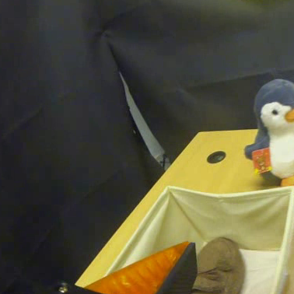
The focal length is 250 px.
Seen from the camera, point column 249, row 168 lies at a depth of 0.571m.
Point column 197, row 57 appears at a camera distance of 0.775m.
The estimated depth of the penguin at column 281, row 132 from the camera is 0.408m.
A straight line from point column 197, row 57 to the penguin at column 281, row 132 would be 0.485m long.
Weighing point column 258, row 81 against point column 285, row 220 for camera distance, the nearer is point column 285, row 220.
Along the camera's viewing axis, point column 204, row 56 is 0.762m out.
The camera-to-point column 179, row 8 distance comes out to 0.707m.
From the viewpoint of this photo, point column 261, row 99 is 0.406m away.
